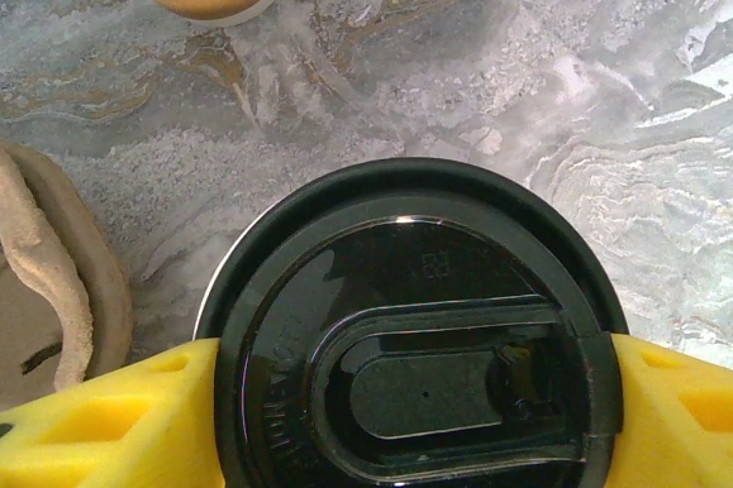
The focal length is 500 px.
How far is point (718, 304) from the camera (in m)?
0.194
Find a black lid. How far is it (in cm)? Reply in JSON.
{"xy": [412, 316], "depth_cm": 8.7}
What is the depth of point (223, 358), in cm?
8.6
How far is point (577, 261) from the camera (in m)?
0.100
